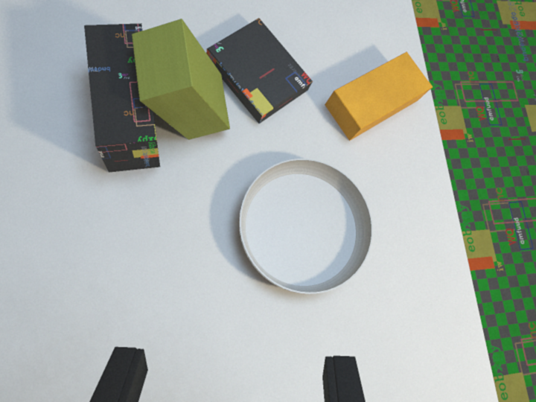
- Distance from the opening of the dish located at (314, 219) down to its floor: 18 millimetres
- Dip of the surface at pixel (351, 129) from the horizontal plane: 90 degrees
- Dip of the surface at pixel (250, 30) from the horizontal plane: 0 degrees
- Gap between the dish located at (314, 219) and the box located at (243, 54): 42 millimetres
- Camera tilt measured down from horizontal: 72 degrees
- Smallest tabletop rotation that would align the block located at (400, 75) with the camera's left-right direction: 33 degrees
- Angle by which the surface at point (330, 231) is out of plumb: 90 degrees
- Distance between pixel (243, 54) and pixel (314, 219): 147 millimetres
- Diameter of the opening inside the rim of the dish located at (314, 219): 102 millimetres
